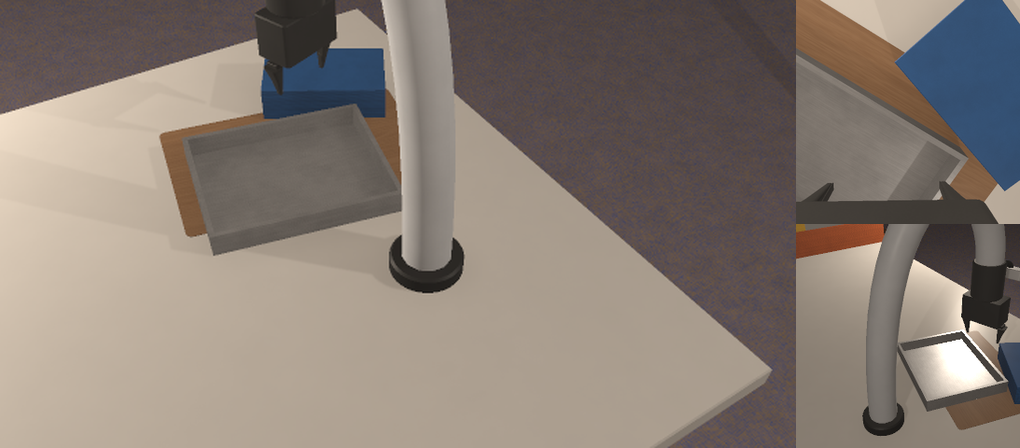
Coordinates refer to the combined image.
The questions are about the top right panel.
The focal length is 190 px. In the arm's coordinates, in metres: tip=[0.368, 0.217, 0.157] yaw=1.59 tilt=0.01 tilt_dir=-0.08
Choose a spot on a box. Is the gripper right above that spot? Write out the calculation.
Box: pixel (994, 88)
Going straight down, the gripper lands at: (891, 134)
Offset right in the image ~ 0.101 m
Offset up in the image ~ 0.061 m
Image right, in the arm's axes = (cos(yaw), sin(yaw)) = (cos(1.59), sin(1.59)) = (-0.019, 1.000)
Image up, in the arm's axes = (-sin(yaw), cos(yaw)) = (-1.000, -0.019)
Move = offset right * image right + offset up * image up = 0.101 * (-0.019, 1.000) + 0.061 * (-1.000, -0.019) = (-0.063, 0.100) m
New position = tip + move = (0.368, 0.217) + (-0.063, 0.100) = (0.305, 0.317) m
Length of the move = sqrt((-0.063)**2 + 0.100**2) = 0.118 m
Lined up (within 0.02 m)? 0.118 >= 0.02, so no
